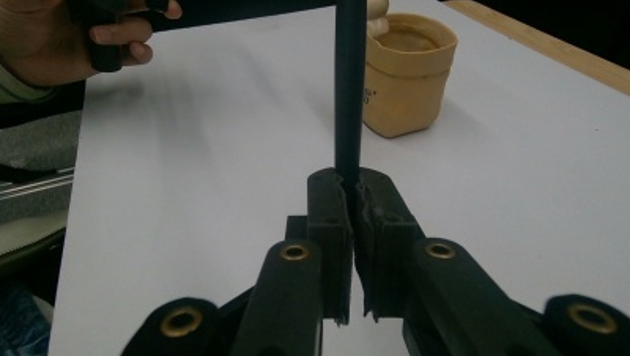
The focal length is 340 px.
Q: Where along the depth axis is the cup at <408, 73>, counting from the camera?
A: 0.247 metres
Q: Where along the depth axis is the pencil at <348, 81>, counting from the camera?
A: 0.076 metres
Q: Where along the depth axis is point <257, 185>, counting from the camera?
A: 0.254 metres
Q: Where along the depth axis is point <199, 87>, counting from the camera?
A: 0.354 metres
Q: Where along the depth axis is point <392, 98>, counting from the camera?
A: 0.263 metres
